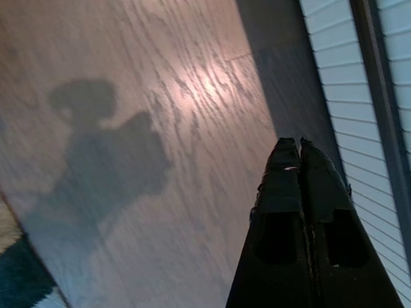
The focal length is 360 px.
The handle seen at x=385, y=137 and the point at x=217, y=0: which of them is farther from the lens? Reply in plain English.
Ranking the handle seen at x=385, y=137 and the point at x=217, y=0 by depth, the farther comes out as the point at x=217, y=0.
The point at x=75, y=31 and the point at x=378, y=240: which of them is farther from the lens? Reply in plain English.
Ranking the point at x=75, y=31 and the point at x=378, y=240 by depth, the farther comes out as the point at x=75, y=31.
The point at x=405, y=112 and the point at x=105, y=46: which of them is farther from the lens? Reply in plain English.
Ranking the point at x=405, y=112 and the point at x=105, y=46 by depth, the farther comes out as the point at x=105, y=46.
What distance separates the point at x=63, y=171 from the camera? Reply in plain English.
In camera coordinates, the point at x=63, y=171 has a depth of 540 mm.
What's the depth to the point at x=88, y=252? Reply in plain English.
The point at x=88, y=252 appears at a camera distance of 559 mm.
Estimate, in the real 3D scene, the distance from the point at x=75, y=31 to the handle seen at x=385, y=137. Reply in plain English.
The point at x=75, y=31 and the handle seen at x=385, y=137 are 417 mm apart.
